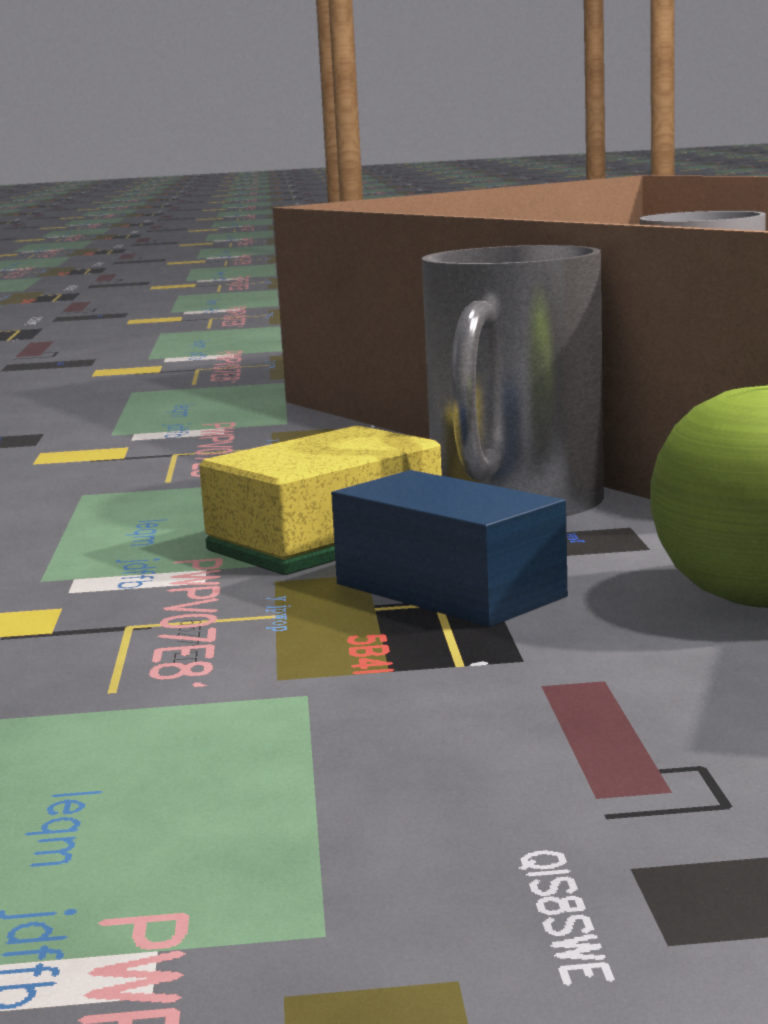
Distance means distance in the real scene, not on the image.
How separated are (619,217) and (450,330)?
45.8cm

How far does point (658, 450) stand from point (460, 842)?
32.7 centimetres

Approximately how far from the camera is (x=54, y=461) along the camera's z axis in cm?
80.3

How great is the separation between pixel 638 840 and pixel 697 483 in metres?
0.164

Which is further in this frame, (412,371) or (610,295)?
(412,371)

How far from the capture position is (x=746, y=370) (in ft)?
1.976

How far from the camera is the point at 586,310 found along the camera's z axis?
63.1 cm

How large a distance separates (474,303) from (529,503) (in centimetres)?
11.4

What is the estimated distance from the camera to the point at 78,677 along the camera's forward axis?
486mm

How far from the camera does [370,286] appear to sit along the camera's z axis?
82.8 centimetres

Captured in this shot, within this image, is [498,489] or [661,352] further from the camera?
[661,352]

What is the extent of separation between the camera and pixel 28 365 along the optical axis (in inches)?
44.73

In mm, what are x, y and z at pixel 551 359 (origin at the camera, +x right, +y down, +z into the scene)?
(70, -64, 625)

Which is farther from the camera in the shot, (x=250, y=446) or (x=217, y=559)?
(x=250, y=446)

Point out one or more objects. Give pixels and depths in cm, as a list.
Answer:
- block (451, 545): 51.7 cm

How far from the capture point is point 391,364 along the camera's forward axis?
82.5 centimetres

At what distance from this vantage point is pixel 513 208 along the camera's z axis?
998mm

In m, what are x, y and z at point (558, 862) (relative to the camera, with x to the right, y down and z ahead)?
(0.041, 0.083, 0.352)
